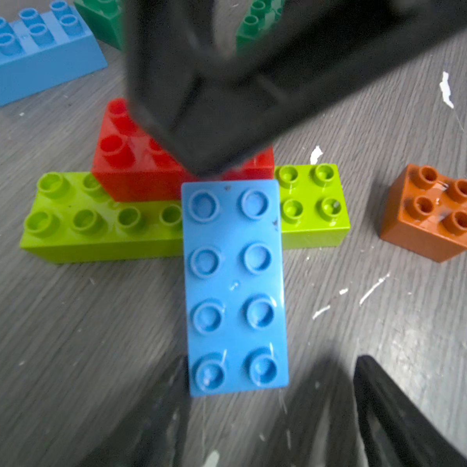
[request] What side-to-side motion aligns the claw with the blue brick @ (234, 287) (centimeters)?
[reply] About 1.1 centimeters left, I think.
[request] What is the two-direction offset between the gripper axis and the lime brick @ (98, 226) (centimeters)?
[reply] The gripper should go 6.4 centimeters left and 4.3 centimeters up.
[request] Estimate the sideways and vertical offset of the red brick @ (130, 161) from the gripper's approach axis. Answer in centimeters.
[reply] In the gripper's frame, pointing the fingers straight at the red brick @ (130, 161) calls for a shift of 4.7 centimeters left and 6.6 centimeters up.
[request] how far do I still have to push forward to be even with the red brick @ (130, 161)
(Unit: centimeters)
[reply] Something like 2.6 centimeters.
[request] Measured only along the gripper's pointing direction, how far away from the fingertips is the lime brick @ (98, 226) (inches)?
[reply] About 1.0 inches.
